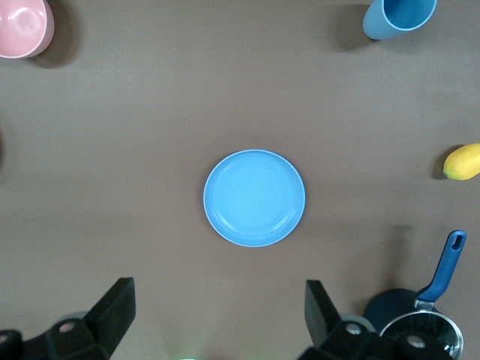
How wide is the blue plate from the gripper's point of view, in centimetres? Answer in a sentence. That'd be about 20.0 cm.
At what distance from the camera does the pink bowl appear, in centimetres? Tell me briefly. Somewhere near 51.9 cm.
